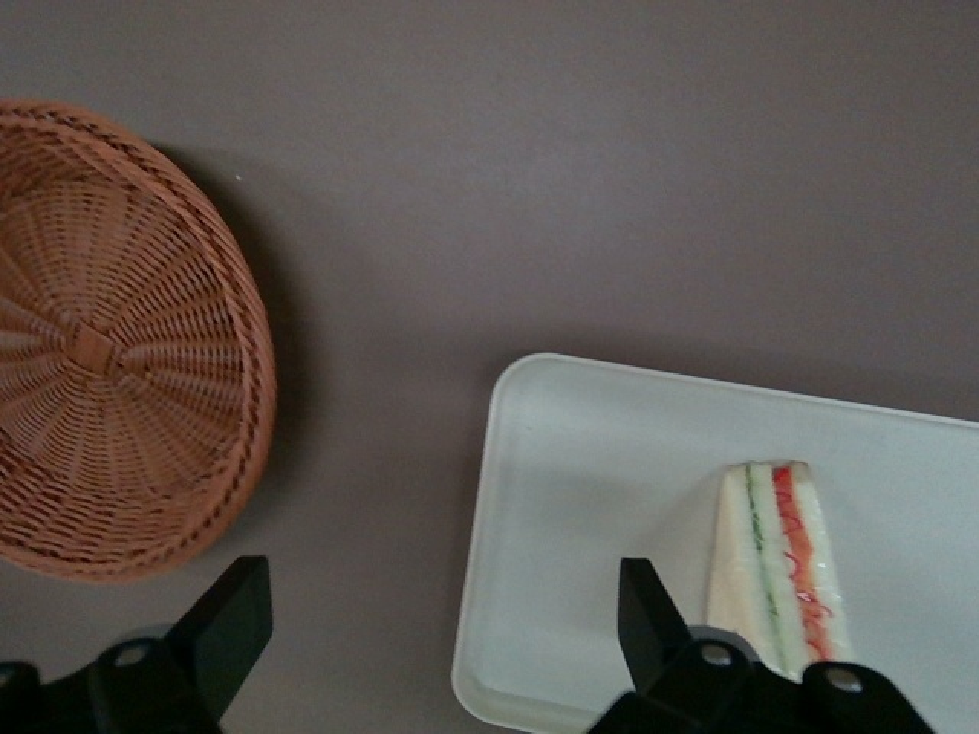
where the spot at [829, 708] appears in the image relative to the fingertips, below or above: below
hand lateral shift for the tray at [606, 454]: right by 8 centimeters
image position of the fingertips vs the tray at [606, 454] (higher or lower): lower
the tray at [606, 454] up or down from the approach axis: down
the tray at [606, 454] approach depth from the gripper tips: 21 centimeters
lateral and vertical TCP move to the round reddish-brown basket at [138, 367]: left by 22 centimeters, up by 2 centimeters
